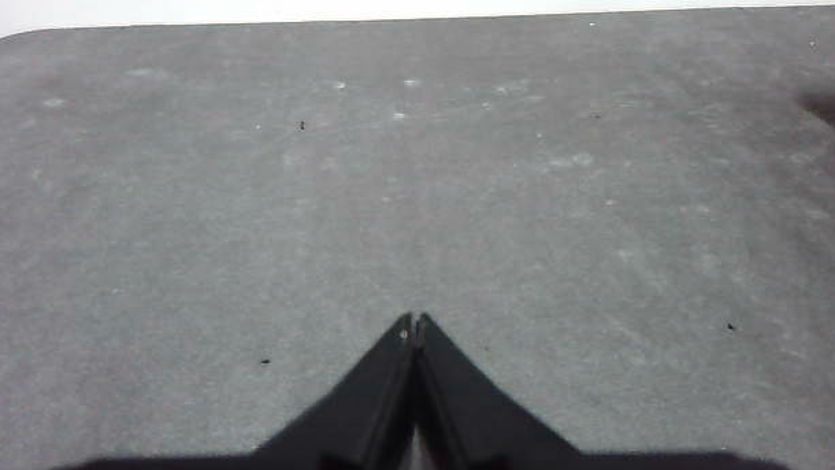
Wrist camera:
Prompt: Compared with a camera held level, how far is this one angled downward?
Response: roughly 35 deg

